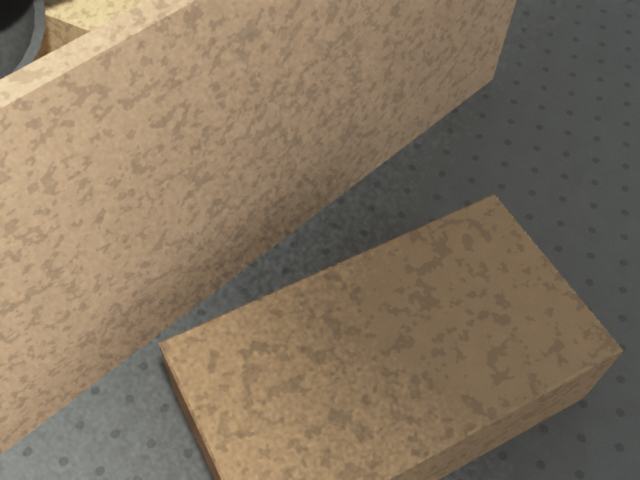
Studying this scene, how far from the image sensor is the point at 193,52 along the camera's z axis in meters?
0.177

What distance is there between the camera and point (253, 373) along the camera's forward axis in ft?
0.677

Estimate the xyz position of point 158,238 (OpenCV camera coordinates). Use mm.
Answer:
(-47, 0, 216)

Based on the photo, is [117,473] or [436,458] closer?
[436,458]

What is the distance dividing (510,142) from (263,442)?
171 mm

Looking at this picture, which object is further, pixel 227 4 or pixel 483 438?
pixel 483 438

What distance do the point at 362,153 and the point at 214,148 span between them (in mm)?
84

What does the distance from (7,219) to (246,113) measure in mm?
71

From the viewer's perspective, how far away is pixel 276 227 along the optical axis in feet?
0.873

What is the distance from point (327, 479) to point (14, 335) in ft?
0.294

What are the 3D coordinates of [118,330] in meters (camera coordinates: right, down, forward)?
(-0.062, 0.028, 0.232)

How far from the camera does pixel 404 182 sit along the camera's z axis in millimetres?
293

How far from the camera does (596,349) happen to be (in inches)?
8.42

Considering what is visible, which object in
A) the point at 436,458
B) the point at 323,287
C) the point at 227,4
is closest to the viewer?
the point at 227,4

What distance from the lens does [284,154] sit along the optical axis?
0.238 m

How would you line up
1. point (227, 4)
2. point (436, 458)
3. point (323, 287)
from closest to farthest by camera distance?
1. point (227, 4)
2. point (436, 458)
3. point (323, 287)

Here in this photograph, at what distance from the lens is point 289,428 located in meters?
0.198

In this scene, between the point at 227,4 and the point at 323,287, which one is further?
the point at 323,287

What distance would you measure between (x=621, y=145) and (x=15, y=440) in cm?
25.1

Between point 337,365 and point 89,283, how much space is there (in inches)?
2.83

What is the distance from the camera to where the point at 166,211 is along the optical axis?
210 millimetres

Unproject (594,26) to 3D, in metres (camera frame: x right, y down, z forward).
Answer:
(0.127, -0.099, 0.348)

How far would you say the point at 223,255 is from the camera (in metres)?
0.251
